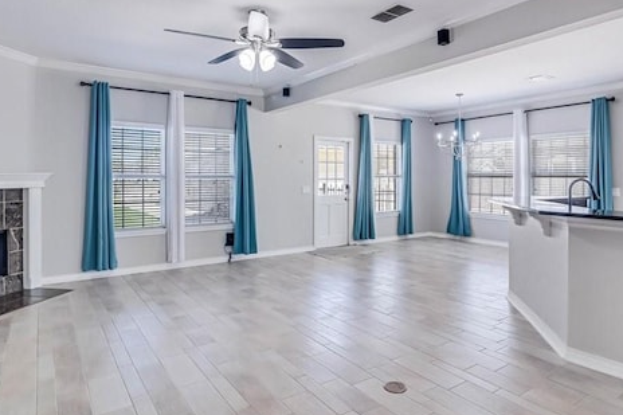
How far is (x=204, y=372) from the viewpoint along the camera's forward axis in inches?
122

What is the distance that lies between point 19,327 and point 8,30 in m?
3.00

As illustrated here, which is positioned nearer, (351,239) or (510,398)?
(510,398)

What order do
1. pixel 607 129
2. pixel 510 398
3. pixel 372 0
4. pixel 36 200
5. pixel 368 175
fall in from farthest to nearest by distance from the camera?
pixel 368 175
pixel 607 129
pixel 36 200
pixel 372 0
pixel 510 398

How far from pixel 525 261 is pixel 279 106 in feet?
14.2

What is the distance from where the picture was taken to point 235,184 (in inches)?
271

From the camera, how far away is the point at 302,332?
3.85 meters

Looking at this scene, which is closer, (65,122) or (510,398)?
(510,398)

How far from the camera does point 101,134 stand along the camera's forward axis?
5691mm

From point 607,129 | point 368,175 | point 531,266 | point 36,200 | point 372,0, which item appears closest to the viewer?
point 372,0

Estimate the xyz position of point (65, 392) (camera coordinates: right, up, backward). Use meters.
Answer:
(-1.60, -1.20, -2.83)

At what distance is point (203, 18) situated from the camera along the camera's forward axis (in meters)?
3.86

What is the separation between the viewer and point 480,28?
3.56 m

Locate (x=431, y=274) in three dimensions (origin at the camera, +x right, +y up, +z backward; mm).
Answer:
(1708, -939, -5888)

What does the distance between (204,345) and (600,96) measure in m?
6.96

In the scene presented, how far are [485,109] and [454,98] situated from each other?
1.09 m

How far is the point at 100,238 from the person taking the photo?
226 inches

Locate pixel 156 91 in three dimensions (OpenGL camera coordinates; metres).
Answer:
(-2.32, 1.74, -6.21)

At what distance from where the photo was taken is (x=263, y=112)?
7182 mm

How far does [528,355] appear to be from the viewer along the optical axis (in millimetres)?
3274

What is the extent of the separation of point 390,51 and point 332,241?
14.6 feet

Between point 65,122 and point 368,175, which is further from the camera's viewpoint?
point 368,175

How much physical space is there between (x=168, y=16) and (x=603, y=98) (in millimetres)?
6500
